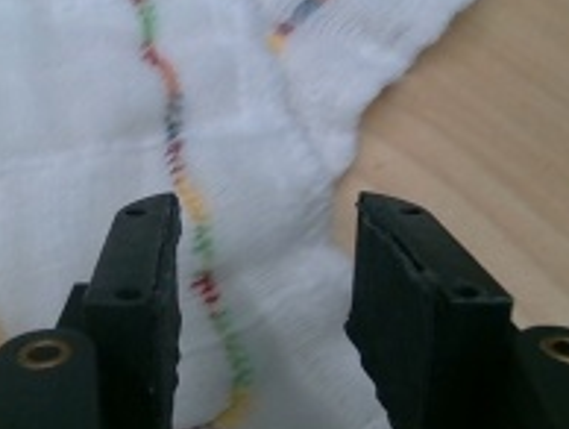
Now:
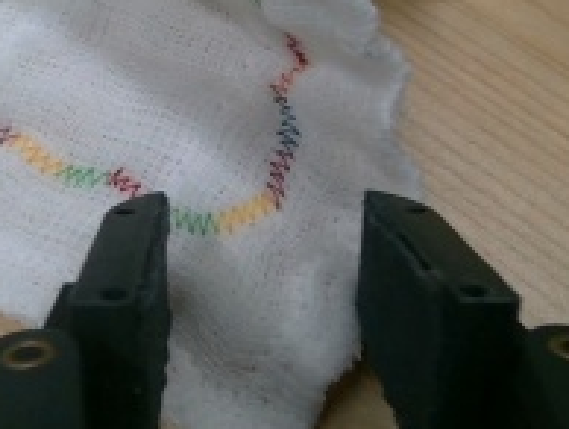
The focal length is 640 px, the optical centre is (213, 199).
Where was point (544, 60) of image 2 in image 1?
out of view
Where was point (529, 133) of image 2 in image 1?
out of view
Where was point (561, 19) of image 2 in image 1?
out of view
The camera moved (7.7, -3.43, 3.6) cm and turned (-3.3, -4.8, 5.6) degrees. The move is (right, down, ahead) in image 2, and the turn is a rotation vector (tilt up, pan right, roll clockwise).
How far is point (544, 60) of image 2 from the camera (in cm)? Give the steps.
Same point in image 1: out of view, so can't triangulate
Depth by eye ≈ 13.2 cm
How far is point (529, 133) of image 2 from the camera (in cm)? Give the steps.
Same point in image 1: out of view, so can't triangulate
Depth by eye ≈ 12.5 cm
